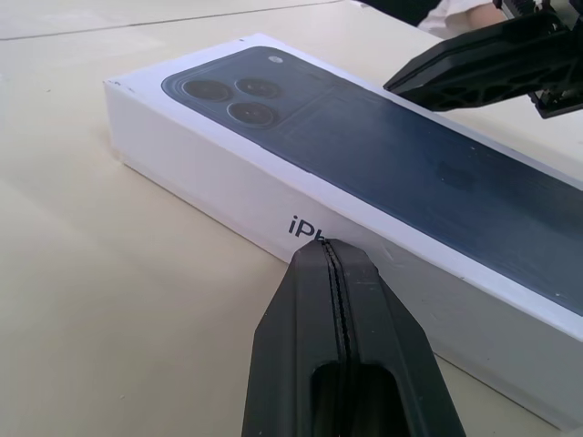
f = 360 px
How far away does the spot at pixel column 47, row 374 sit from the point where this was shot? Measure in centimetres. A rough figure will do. Roughly 8 centimeters.
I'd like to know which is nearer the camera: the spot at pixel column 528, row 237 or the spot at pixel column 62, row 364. The spot at pixel column 62, row 364.
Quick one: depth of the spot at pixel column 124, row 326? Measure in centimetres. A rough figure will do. Roughly 9 centimeters.
